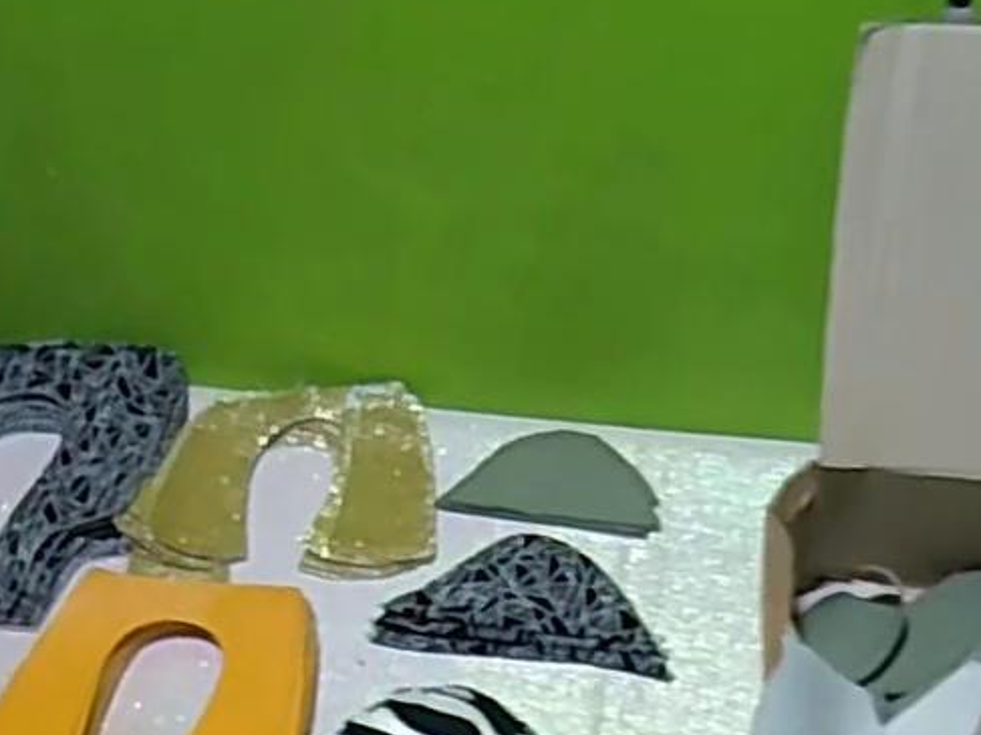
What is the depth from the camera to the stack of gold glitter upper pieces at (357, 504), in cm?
70.8
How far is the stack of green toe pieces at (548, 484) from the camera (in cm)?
71.0
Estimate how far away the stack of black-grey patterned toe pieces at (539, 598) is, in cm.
64.9
